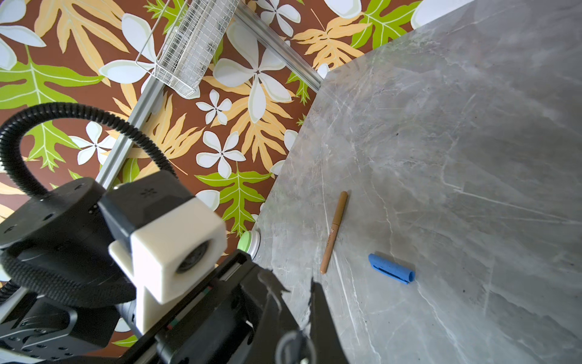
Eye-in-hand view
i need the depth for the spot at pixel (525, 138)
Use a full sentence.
The range from the camera to the spot at pixel (525, 138) is 20.6 centimeters.
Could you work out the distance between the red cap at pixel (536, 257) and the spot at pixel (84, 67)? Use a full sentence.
I don't see a red cap.
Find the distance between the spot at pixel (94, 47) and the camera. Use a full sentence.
The spot at pixel (94, 47) appears at a camera distance of 48.9 centimeters.
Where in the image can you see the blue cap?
(391, 273)
